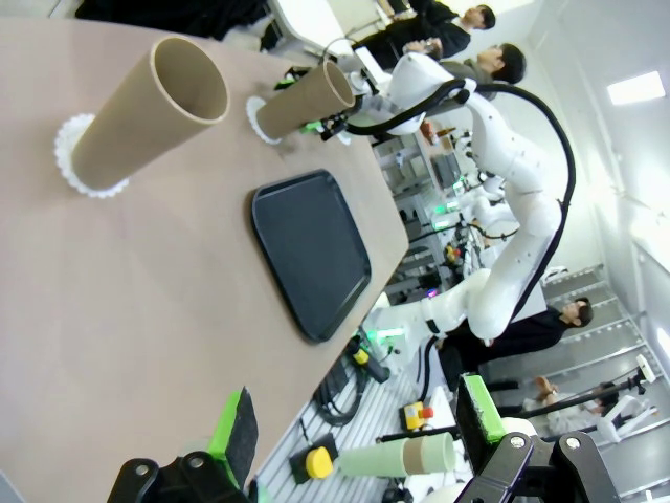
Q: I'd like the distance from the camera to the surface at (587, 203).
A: 4004 mm.
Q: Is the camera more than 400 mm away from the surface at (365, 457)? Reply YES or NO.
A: YES.
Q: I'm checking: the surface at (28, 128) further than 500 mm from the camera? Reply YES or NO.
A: NO.
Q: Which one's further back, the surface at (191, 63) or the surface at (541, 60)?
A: The surface at (541, 60).
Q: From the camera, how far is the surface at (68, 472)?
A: 230 mm.
